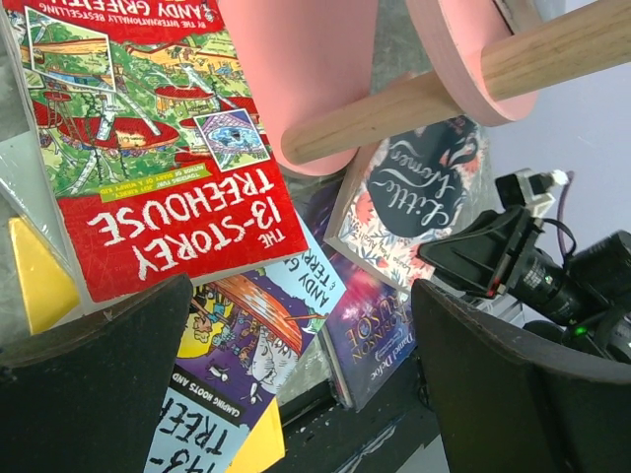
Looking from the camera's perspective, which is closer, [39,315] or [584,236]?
[39,315]

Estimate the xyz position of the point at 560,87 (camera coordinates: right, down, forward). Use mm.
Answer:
(420, -259, 650)

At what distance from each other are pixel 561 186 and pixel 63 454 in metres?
0.492

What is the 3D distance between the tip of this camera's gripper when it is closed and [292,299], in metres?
0.131

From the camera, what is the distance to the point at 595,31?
166 mm

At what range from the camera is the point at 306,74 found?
349 millimetres

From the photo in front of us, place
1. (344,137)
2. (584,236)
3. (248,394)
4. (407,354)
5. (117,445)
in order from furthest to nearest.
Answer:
1. (584,236)
2. (407,354)
3. (344,137)
4. (248,394)
5. (117,445)

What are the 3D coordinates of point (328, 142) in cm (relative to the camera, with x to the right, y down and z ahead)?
(1.1, -7.2, 28.9)

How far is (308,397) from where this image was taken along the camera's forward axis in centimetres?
36.0

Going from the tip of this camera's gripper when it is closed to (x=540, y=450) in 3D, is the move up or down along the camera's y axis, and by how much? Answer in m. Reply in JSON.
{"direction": "down", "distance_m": 0.019}

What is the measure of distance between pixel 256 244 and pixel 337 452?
262 millimetres

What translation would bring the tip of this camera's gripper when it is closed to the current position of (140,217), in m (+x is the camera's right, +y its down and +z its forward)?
(-0.078, -0.028, 0.037)

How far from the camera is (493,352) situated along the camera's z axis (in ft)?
0.267

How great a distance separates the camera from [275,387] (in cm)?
26.3

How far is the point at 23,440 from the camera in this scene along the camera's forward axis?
6.7cm

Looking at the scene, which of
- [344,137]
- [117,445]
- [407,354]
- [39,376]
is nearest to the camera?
[39,376]

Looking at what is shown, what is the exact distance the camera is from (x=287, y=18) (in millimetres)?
338

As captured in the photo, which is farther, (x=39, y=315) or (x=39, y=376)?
(x=39, y=315)

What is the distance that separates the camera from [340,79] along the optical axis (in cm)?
38.5

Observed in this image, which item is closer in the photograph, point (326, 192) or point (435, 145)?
point (326, 192)

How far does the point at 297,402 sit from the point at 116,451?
0.276 metres

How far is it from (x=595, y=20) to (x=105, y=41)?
0.240 m

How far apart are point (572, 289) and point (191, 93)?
1.352 ft

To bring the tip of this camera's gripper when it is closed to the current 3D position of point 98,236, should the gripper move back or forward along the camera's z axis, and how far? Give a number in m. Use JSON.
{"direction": "forward", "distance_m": 0.020}

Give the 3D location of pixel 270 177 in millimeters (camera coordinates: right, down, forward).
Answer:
(-28, -39, 247)

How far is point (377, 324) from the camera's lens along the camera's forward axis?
40.6cm

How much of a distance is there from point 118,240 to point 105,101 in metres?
0.079
